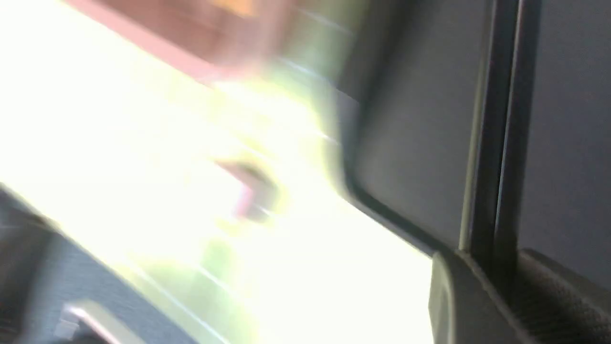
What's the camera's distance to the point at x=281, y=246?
363 mm
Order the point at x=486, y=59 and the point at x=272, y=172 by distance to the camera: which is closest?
the point at x=486, y=59
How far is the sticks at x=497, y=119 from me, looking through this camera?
106 mm
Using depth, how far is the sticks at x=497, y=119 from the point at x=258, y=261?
295 mm
